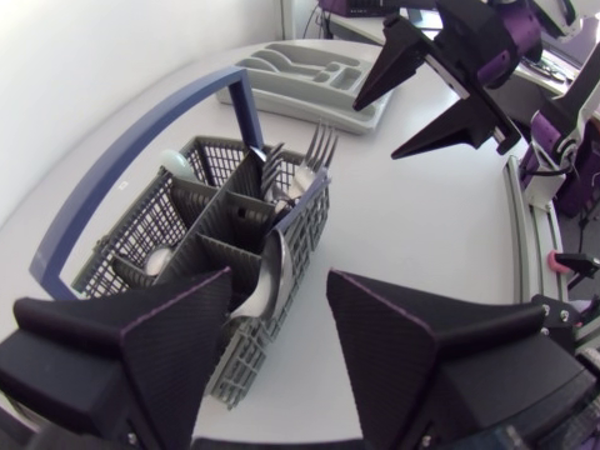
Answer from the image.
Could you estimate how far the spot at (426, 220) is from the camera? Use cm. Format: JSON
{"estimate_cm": 36.2}
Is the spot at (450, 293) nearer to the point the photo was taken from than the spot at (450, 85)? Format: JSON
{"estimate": false}
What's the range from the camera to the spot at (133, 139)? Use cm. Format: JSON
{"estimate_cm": 12.5}
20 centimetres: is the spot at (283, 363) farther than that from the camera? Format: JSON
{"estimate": true}
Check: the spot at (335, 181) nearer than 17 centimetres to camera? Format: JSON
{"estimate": false}
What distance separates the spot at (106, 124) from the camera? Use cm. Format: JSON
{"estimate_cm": 54.6}
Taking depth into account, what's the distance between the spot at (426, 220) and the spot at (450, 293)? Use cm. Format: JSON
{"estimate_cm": 10.8}
